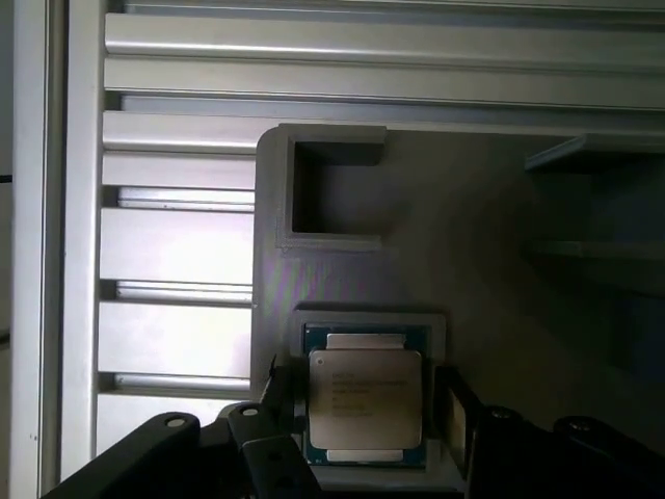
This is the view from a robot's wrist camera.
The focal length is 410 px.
distance from camera to the point at (x=495, y=97)? Tell me briefly.
168mm, roughly.

Estimate the distance between the camera and the point at (x=132, y=181). Tell me briefly.
Approximately 171mm.

What's the depth to the point at (x=180, y=404)? Tell me briefly.
Depth: 175mm.

